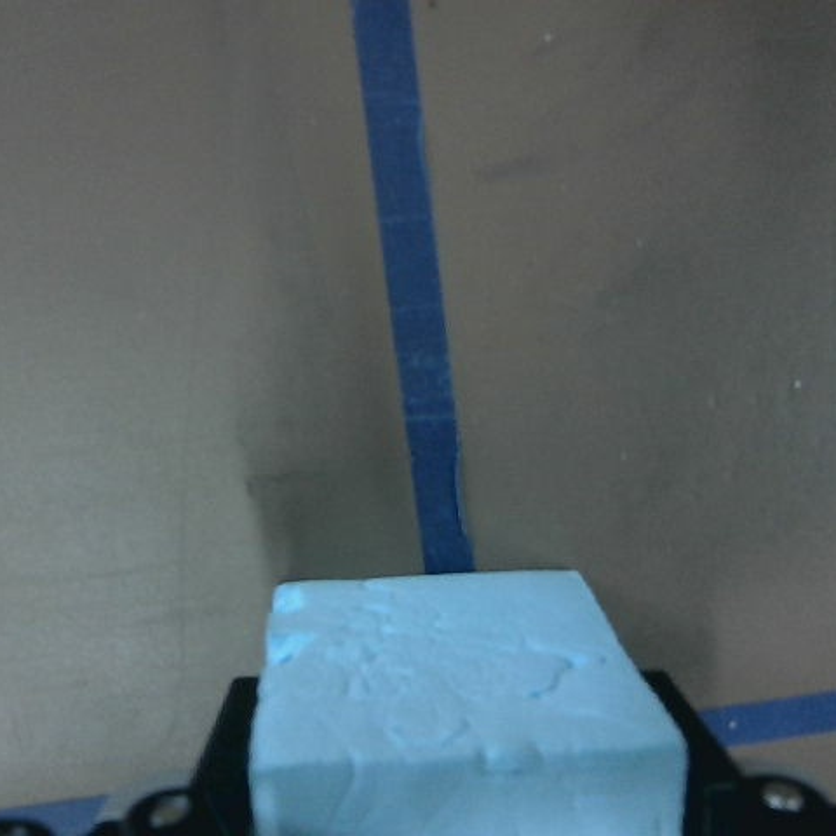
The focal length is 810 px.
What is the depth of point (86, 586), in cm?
16.2
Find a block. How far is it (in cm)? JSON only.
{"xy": [464, 697], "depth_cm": 11.8}
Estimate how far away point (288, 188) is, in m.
0.146
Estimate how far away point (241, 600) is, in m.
0.164
